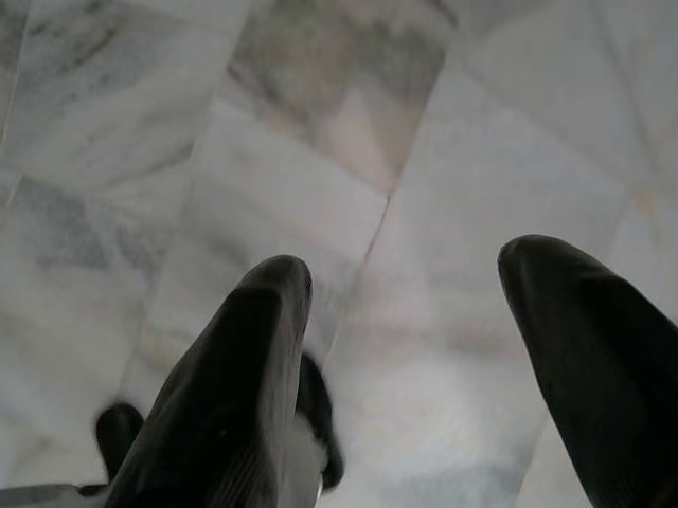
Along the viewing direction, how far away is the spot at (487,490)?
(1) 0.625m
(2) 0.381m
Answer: (1) 0.625m
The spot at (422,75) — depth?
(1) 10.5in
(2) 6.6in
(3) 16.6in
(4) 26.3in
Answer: (4) 26.3in
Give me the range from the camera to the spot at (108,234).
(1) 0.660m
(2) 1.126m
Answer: (1) 0.660m
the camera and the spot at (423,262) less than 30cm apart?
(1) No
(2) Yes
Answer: (1) No
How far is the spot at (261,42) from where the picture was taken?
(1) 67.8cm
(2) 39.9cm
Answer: (1) 67.8cm
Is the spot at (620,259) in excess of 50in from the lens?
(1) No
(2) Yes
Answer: (1) No
